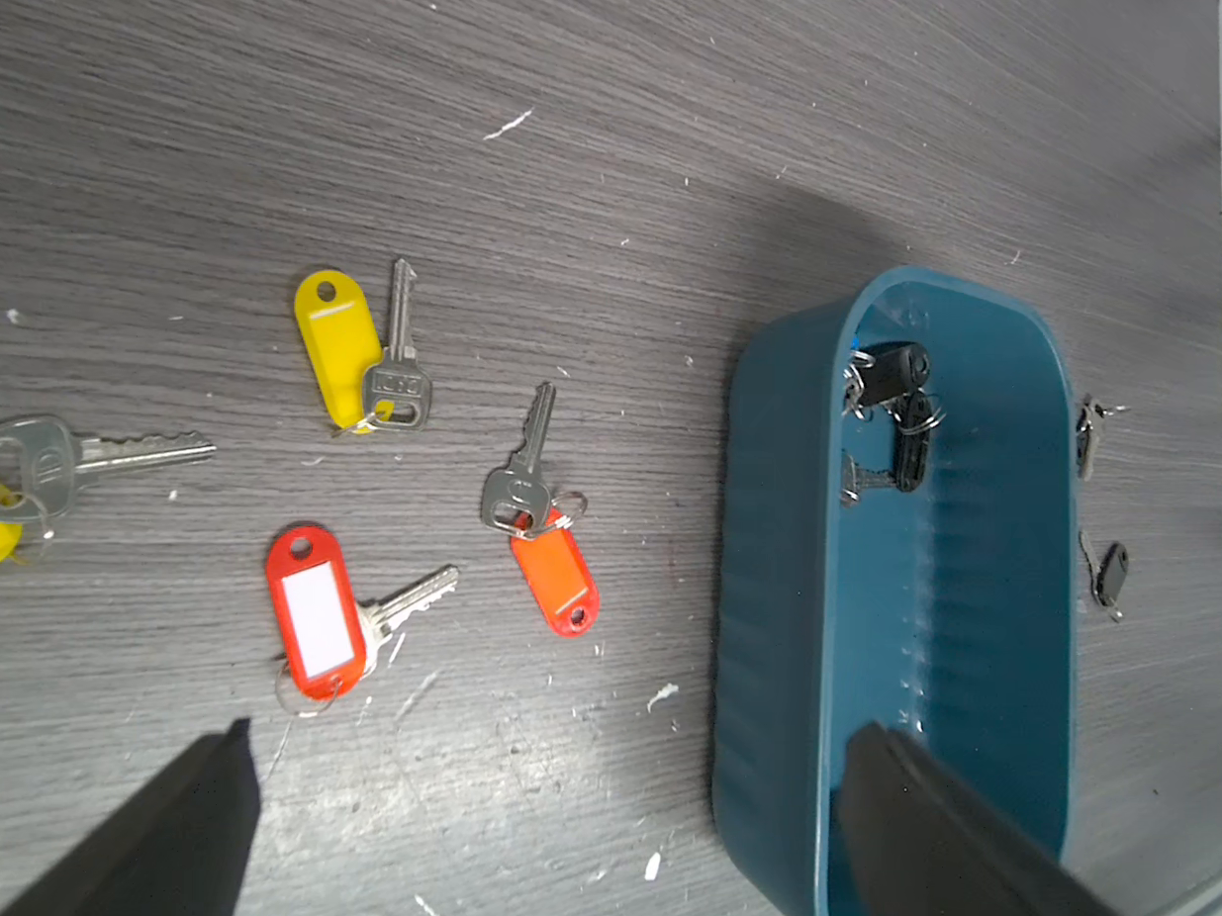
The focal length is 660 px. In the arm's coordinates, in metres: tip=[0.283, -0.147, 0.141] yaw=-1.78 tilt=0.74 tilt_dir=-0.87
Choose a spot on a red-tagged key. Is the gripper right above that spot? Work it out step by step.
Red-tagged key: at (313, 595)
Going straight down, the gripper lands at: (337, 612)
Offset right in the picture ≈ -0.007 m
Offset up in the picture ≈ 0.006 m
Picture right, in the arm's axes = (cos(yaw), sin(yaw)) = (cos(-1.78), sin(-1.78)) = (-0.208, -0.978)
Picture up, in the arm's axes = (-sin(yaw), cos(yaw)) = (0.978, -0.208)
Move = offset right · picture right + offset up · picture up = -0.007 · (-0.208, -0.978) + 0.006 · (0.978, -0.208) = (0.007, 0.006) m
Target = tip + move = (0.283, -0.147) + (0.007, 0.006) = (0.290, -0.141) m
Length of the move = √(0.007² + 0.006²) = 0.009 m
Lined up (within 0.02 m)? 0.009 < 0.02, so yes
